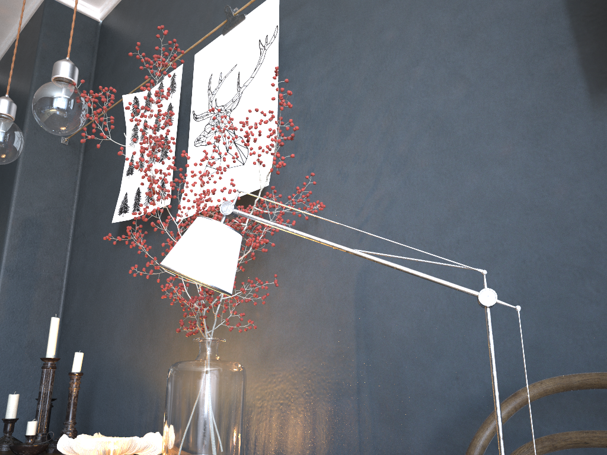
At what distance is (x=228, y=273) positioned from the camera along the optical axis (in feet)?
2.52

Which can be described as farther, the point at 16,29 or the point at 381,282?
the point at 16,29

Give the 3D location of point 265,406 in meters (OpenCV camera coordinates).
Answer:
(-0.10, 0.46, 1.40)

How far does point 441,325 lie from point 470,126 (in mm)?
428

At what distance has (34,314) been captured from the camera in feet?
8.08

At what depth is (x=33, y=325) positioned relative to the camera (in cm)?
245

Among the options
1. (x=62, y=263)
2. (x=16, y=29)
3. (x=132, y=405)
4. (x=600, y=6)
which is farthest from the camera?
(x=16, y=29)

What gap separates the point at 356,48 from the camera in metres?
1.44

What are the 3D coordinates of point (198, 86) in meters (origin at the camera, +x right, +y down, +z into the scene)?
(-0.37, -0.52, 1.83)

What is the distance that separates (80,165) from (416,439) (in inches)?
92.3

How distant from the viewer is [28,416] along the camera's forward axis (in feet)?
7.73

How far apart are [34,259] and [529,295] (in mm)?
2302

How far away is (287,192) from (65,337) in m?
1.55

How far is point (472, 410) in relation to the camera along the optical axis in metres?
1.00

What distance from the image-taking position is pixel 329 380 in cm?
126

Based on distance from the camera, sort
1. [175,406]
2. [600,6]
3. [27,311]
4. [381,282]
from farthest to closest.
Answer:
[27,311]
[381,282]
[175,406]
[600,6]

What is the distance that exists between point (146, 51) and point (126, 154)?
619 millimetres

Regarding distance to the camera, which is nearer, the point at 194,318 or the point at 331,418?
the point at 331,418

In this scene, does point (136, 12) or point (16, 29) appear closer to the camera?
point (136, 12)

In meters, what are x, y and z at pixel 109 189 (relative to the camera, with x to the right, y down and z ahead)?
(-0.90, -0.21, 2.44)

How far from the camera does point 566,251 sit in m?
0.93

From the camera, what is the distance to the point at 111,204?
240cm

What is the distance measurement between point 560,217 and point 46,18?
285 centimetres
